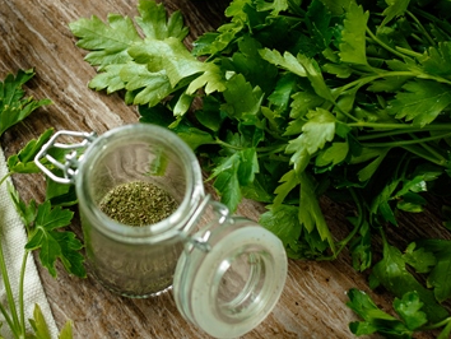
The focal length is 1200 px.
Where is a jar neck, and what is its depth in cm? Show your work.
Position in the image: (176, 170)
Endpoints: (75, 182), (201, 182)
Size in pixels = 201 − 75 = 126 px
True size ≈ 5.0 cm
Distance from the camera = focal length × true size ÷ size in pixels = 1200 × 5.0 ÷ 126 = 47.6 cm
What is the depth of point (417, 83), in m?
0.49
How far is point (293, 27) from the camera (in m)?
0.52
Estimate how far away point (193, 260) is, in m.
0.47
